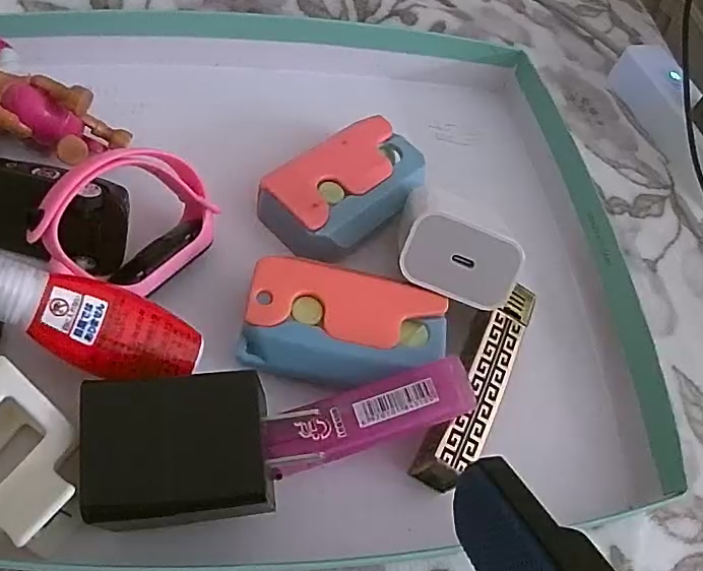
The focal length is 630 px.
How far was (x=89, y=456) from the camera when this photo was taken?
5.88 inches

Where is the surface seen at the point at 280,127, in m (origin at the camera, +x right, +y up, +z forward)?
(-0.030, 0.069, 0.269)

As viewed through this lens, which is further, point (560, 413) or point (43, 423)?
point (560, 413)

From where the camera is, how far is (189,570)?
0.484ft

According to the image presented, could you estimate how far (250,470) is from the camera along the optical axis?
0.153 metres

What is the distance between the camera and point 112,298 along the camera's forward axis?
0.565 feet

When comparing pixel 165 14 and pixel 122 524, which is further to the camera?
pixel 165 14

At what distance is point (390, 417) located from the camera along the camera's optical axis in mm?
188

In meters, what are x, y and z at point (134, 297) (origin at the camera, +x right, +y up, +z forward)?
(-0.064, -0.004, 0.178)

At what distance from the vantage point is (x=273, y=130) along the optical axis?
267mm

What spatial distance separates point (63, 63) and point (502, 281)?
0.215m

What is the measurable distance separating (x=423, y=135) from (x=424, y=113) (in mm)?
16

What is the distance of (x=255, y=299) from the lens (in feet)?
0.649

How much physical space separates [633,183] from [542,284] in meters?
0.116

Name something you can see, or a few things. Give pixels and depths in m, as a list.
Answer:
- white charger cube (459, 247): 0.211 m
- purple case (368, 409): 0.188 m
- black box (175, 450): 0.153 m
- shallow teal-rimmed box (241, 30): 0.270 m
- gold-patterned bar (485, 384): 0.207 m
- red glue bottle (119, 318): 0.172 m

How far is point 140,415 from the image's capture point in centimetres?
15.6

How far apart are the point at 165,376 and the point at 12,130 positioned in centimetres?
10.9
